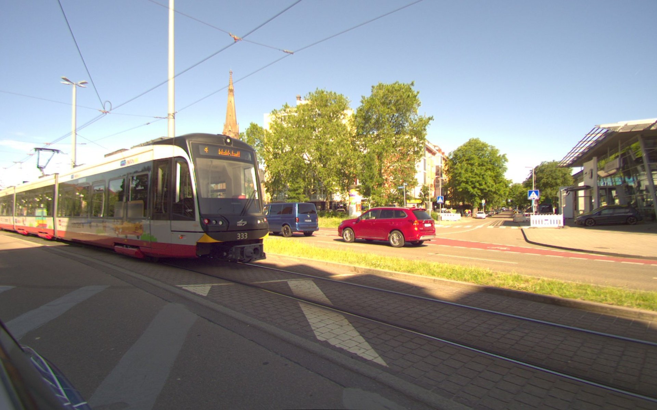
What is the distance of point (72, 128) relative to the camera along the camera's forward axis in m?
32.9

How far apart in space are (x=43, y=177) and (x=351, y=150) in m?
33.9

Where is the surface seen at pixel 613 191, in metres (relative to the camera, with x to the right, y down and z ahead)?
(30.89, -1.29, 36.42)

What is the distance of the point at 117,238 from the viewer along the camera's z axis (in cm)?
1051

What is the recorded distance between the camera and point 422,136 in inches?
1779

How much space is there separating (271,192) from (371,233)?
22.9ft

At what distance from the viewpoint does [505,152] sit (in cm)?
7417

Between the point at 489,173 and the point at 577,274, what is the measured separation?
69.2 meters

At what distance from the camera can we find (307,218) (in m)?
19.3

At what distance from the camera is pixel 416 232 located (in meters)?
13.5

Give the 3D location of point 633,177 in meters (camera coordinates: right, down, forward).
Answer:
(30.11, -2.47, 33.13)

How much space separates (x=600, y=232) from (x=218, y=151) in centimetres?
2295

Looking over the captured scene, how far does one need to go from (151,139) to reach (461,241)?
13.8 m

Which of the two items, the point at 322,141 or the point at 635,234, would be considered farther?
the point at 322,141

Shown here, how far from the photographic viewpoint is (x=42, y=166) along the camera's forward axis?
23102mm

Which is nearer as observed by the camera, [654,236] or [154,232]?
[154,232]

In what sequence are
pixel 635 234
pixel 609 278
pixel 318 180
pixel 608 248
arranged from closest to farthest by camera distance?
pixel 609 278 < pixel 608 248 < pixel 635 234 < pixel 318 180

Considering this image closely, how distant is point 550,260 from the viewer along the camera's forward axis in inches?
391

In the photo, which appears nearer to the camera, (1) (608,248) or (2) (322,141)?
(1) (608,248)

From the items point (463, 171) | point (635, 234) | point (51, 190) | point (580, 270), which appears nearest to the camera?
point (580, 270)

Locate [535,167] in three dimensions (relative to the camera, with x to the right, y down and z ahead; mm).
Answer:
(41959, -6936, 67512)

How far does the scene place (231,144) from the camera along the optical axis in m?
8.51

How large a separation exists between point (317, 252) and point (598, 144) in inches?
1324
